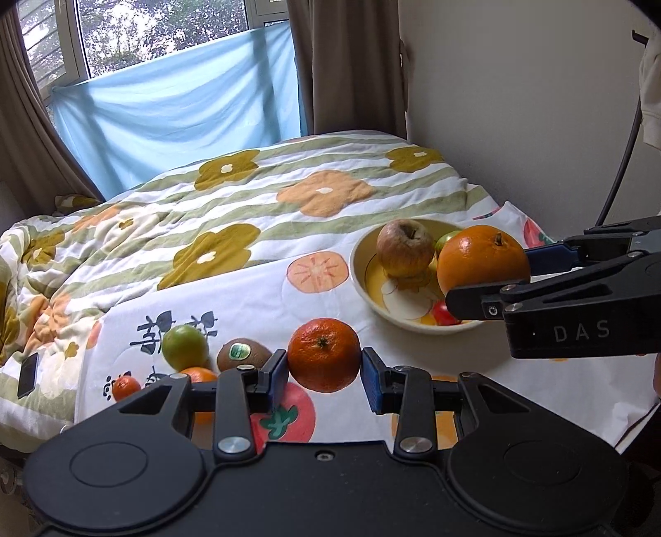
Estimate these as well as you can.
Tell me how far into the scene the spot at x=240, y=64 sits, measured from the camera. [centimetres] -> 118.2
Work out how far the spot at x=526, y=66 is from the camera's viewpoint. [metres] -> 0.606
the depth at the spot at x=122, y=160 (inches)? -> 50.0
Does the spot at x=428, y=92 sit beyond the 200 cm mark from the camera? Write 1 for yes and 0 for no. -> 0
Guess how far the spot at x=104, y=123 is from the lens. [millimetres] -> 1100
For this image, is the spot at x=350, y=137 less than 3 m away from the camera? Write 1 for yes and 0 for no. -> 1
